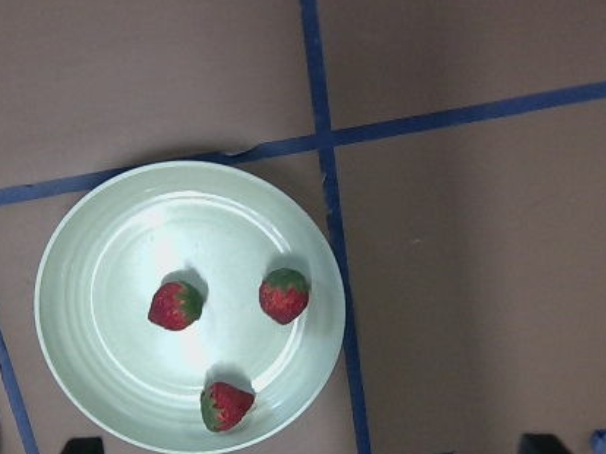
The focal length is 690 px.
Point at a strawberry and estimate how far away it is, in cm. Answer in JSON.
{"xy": [283, 289], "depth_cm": 42.1}
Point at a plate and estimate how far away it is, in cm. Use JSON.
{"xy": [205, 223], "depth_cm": 43.1}
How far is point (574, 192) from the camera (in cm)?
42.9
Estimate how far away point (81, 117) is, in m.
0.417
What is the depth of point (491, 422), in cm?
48.5
